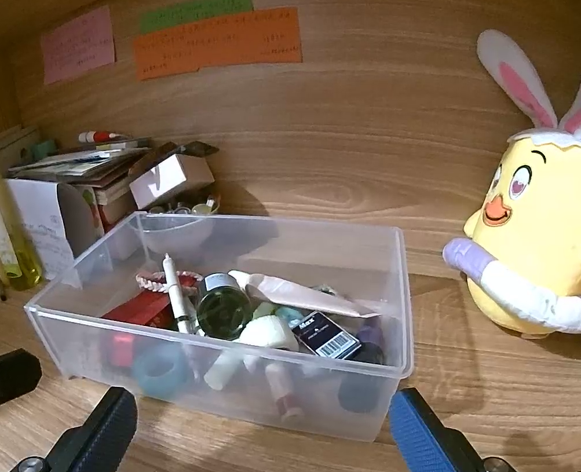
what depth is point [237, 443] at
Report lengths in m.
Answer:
Point [237, 443] sits about 0.194 m away.
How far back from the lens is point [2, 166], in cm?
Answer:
About 36.3 cm from the camera.
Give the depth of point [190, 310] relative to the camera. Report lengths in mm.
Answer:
Its depth is about 284 mm.
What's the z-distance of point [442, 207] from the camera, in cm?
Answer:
Depth: 37.4 cm.
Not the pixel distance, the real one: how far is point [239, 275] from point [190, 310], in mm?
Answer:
About 57 mm, straight-line.
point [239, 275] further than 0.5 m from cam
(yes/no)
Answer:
No
